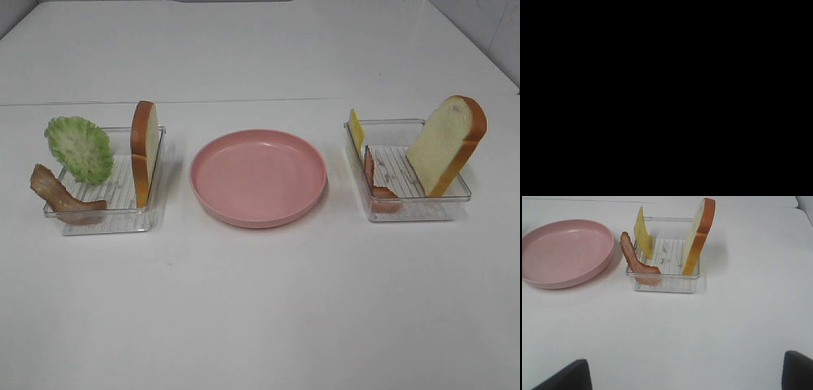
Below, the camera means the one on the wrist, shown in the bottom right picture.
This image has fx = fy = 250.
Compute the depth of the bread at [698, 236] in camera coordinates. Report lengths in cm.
42.9
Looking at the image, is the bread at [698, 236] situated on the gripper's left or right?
right
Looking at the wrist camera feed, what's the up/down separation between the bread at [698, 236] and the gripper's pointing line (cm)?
3.2 up
